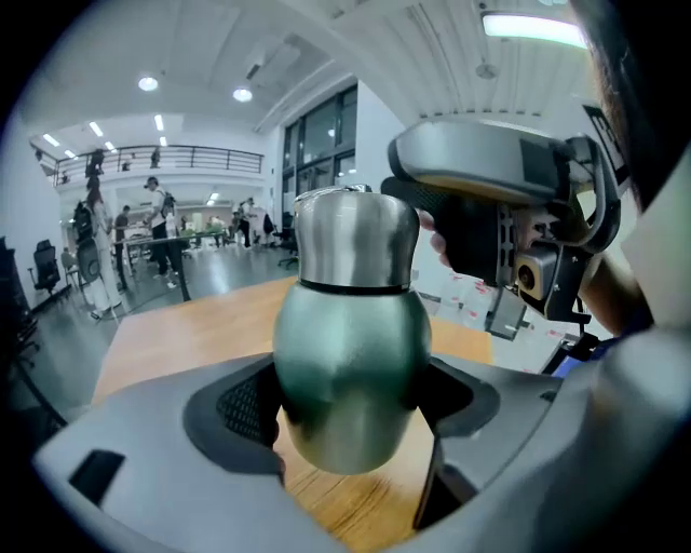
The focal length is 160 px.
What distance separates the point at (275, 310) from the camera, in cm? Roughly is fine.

39

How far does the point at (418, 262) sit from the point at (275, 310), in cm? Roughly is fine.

180

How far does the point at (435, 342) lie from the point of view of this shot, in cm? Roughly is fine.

29

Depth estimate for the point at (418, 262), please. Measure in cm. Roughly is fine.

185

